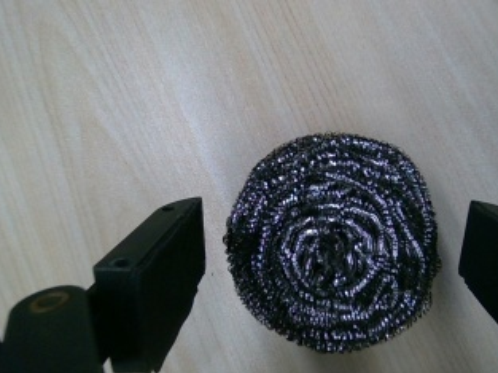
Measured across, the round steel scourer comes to 0.054m.
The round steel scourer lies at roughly 0.084m from the camera.
